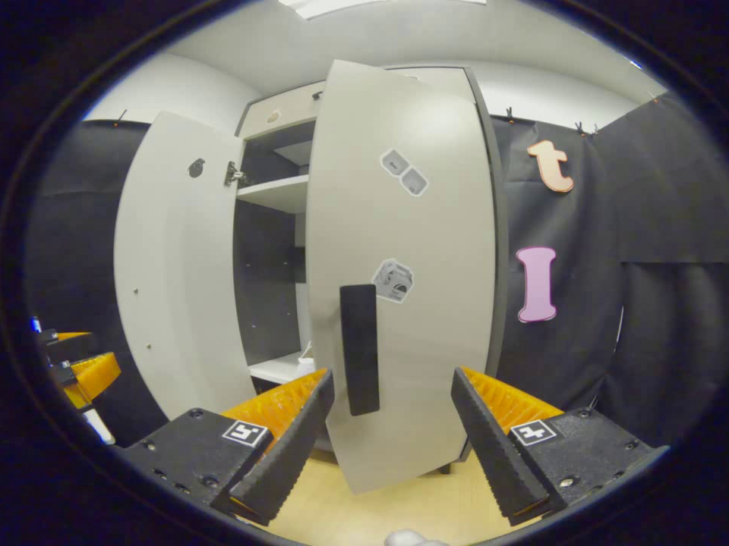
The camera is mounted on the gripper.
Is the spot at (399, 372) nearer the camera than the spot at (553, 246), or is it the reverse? The spot at (399, 372).
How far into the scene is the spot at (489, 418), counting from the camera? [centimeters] 7.5cm.
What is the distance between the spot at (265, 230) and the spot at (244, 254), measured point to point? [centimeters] 10.7cm.
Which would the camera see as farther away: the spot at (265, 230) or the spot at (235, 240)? The spot at (265, 230).
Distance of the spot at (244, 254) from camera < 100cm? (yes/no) Yes.
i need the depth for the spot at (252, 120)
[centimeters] 42.5cm.
